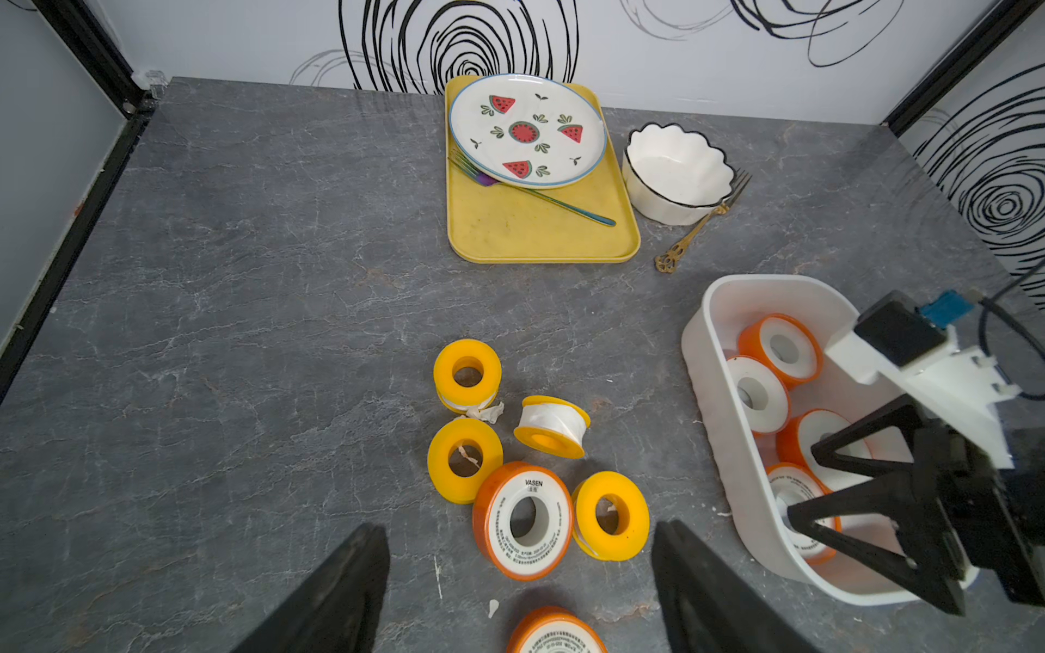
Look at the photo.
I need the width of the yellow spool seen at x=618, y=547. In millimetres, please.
59

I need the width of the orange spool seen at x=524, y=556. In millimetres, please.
74

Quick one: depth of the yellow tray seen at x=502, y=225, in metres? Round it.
0.42

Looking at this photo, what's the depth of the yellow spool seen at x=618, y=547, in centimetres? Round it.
27

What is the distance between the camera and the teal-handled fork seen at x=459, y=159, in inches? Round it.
18

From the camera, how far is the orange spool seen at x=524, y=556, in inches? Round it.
10

